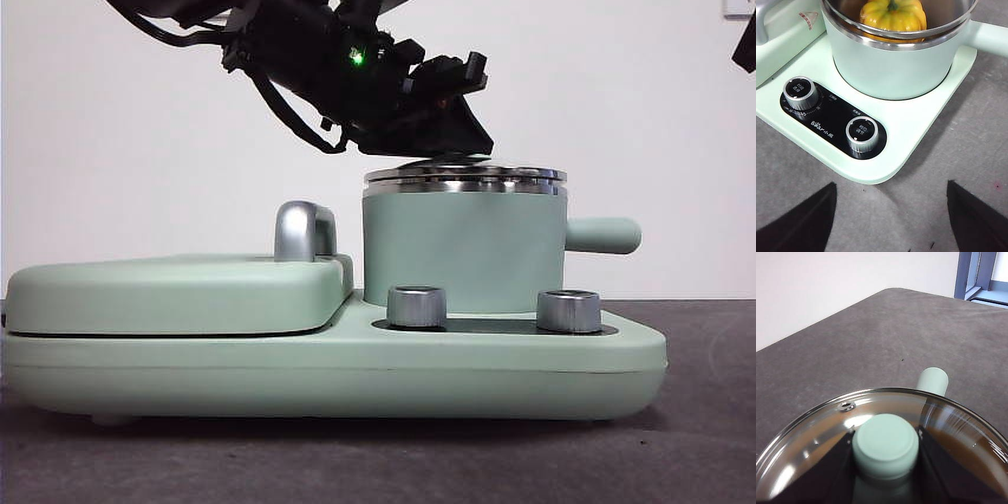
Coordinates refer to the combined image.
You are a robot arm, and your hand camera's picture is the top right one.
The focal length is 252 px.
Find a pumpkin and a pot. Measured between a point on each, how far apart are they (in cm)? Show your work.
Pumpkin: pixel (894, 14), depth ≈ 29.1 cm
Pot: pixel (891, 68), depth ≈ 24.8 cm
Difference in the image plane ≈ 7.2 cm
Depth difference = 29.1 − 24.8 = 4.3 cm
Distance = √(difference in the image plane² + depth difference²) = √(7.2² + 4.3²) = 8.4 cm
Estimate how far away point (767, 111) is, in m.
0.281
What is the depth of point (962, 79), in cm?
32.3
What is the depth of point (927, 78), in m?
0.276
